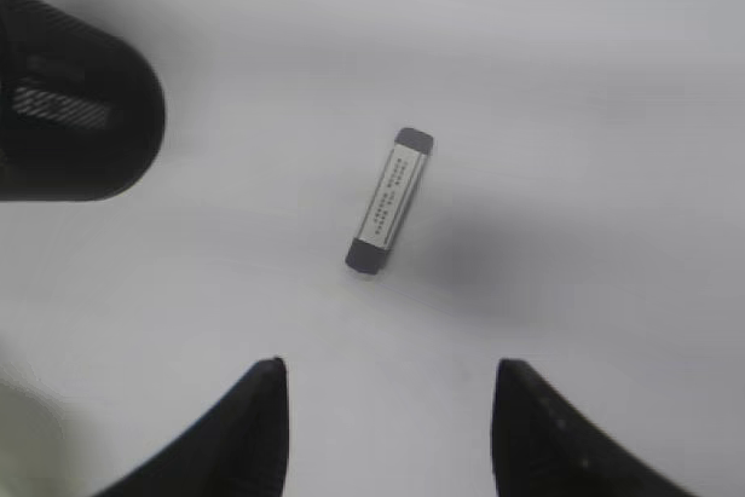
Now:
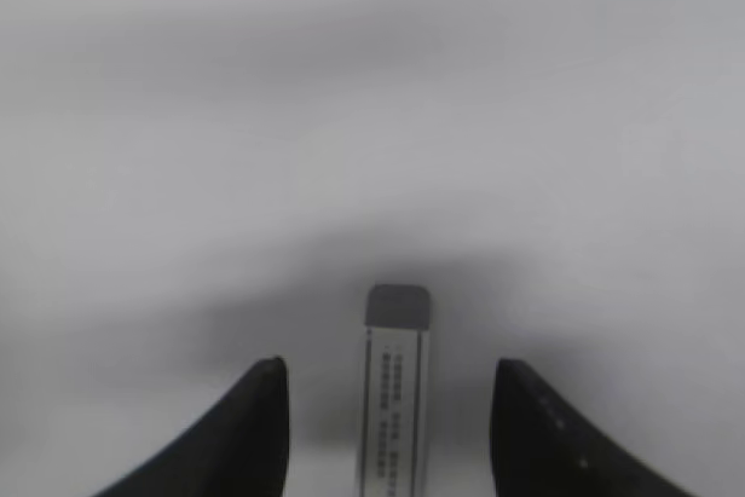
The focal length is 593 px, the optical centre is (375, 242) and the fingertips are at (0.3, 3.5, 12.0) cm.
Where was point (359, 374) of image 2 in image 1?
[381, 166]
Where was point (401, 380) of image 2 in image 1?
[402, 175]
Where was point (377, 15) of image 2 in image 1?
out of view
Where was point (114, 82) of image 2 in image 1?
out of view
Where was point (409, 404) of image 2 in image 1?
[402, 189]
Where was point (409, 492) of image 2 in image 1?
[387, 234]
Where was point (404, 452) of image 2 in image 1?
[391, 212]
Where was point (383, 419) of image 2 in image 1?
[386, 192]
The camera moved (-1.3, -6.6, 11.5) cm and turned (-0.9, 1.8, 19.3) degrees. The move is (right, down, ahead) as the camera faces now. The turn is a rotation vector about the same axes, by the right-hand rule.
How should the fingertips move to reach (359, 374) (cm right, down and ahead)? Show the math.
Match in image 1: (381, 166)
Lens distortion: small
Without the rotation = (381, 166) rotated by (0.9, -1.8, -19.3) degrees = (336, 162)
Parallax in y = 162 − 374 = -212 px
Pixels from centre = 162 − 242 = -80 px
Depth = (focal length × move down − pixels from centre × move ahead) ÷ parallax = (593 × (-6.6) − (-80) × 11.5) ÷ (-212) = (-3913.8 − (-920)) ÷ (-212) = -2993.8 ÷ (-212) = 14.1 cm
Right of the camera = (x − centre x) × depth ÷ focal length = (359 − 375) × 14.1 ÷ 593 = -0.4 cm
Down from the camera = (y − centre y) × depth ÷ focal length = (374 − 242) × 14.1 ÷ 593 = 3.1 cm
Offset = (right, down, depth) − fingertips = (-0.4, 3.1, 14.1) − (0.3, 3.5, 12.0) = (-0.7, -0.4, 2.1) cm
Between the fingers? no
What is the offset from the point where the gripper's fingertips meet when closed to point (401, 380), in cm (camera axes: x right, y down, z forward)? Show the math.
Match in image 1: (402, 175)
Lens distortion: small
Without the rotation = (402, 175) rotated by (0.9, -1.8, -19.3) degrees = (358, 164)
Parallax in y = 164 − 380 = -216 px
Pixels from centre = 164 − 242 = -78 px
Depth = (focal length × move down − pixels from centre × move ahead) ÷ parallax = (593 × (-6.6) − (-78) × 11.5) ÷ (-216) = (-3913.8 − (-897)) ÷ (-216) = -3016.8 ÷ (-216) = 14.0 cm
Right of the camera = (x − centre x) × depth ÷ focal length = (401 − 375) × 14.0 ÷ 593 = 0.6 cm
Down from the camera = (y − centre y) × depth ÷ focal length = (380 − 242) × 14.0 ÷ 593 = 3.3 cm
Offset = (right, down, depth) − fingertips = (0.6, 3.3, 14.0) − (0.3, 3.5, 12.0) = (0.3, -0.2, 2.0) cm
Between the fingers? no
